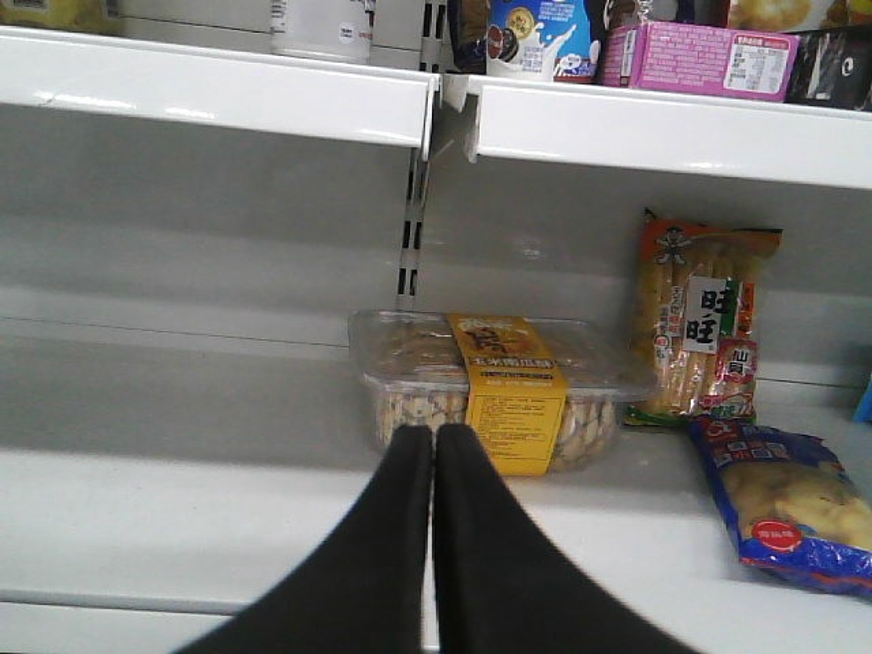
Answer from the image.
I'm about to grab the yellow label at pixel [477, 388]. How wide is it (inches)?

It measures about 3.0 inches.

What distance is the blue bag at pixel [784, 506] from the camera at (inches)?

Looks like 19.2 inches.

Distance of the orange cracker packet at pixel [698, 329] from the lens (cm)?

It's about 65.0 centimetres away.

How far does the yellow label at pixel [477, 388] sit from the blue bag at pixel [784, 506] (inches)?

Roughly 9.2 inches in a straight line.

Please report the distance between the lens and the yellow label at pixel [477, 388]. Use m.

The camera is 0.504 metres from the yellow label at pixel [477, 388].

